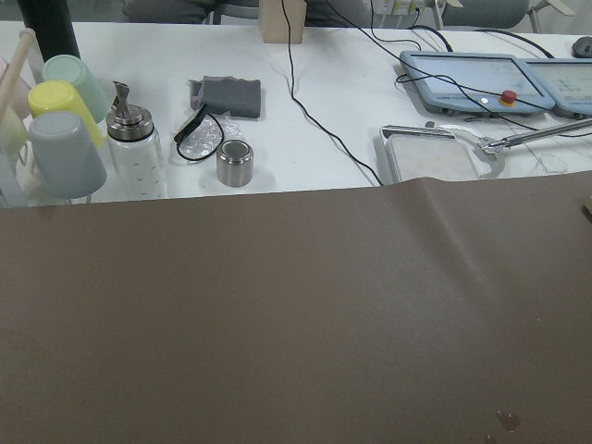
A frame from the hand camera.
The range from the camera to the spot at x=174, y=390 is 36.4 cm.
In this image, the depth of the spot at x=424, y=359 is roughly 41.1 cm.
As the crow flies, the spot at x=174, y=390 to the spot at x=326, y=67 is 79.7 cm.
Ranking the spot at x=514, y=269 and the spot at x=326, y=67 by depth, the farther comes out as the spot at x=326, y=67.
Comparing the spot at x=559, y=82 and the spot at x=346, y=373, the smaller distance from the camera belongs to the spot at x=346, y=373.
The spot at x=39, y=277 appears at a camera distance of 41.8 cm.
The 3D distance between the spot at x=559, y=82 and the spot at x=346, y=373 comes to 94.6 cm.
